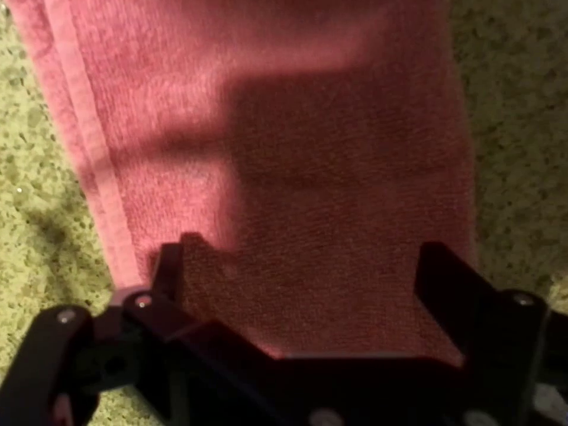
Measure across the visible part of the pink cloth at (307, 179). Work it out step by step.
Real span ≈ 15.7 cm
Edge pixels: (78, 179), (472, 179)
Apparent span = 472 - 78 = 394 px
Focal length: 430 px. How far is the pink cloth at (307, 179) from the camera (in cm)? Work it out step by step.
Depth = focal length · real span / apparent span = 430 · 15.7 / 394 = 17.1 cm
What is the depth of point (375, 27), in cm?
15.5
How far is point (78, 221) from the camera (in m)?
0.189
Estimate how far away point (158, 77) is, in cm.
16.6
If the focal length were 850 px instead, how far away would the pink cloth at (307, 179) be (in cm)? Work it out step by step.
Depth = focal length · real span / apparent span = 850 · 15.7 / 394 = 33.9 cm
